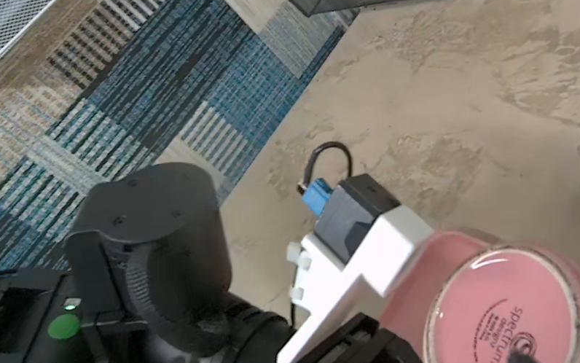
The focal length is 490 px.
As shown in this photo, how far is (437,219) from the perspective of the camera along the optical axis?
44.4cm

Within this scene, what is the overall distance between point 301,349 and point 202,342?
5.5 centimetres

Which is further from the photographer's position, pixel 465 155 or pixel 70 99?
pixel 70 99

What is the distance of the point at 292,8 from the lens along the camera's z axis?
0.871 metres

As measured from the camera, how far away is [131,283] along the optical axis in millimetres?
252

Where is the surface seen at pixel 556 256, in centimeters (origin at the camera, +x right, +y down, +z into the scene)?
(11.9, 3.1, 21.2)

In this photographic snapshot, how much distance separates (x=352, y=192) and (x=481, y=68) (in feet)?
1.197

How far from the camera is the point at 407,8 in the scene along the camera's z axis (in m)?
0.716

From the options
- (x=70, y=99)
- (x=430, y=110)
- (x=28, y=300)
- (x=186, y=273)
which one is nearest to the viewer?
(x=186, y=273)

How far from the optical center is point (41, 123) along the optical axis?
734 millimetres

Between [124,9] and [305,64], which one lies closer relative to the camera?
[124,9]

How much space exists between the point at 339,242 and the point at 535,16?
1.346ft

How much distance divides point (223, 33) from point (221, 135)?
162 mm

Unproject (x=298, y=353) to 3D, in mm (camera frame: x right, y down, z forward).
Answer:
(6, 72, 242)

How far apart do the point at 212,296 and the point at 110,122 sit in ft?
1.855

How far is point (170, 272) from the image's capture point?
0.249 m

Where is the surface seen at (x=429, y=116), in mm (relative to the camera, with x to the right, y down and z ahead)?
(157, -68, 532)

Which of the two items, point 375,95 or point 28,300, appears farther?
point 375,95

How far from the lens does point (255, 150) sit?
0.888 meters

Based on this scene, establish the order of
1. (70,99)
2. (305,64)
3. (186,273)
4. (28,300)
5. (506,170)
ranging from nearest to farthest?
(186,273)
(28,300)
(506,170)
(70,99)
(305,64)

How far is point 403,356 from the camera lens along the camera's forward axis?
0.265 meters

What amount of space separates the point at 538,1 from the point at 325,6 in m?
0.299

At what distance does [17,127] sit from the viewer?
2.366 ft
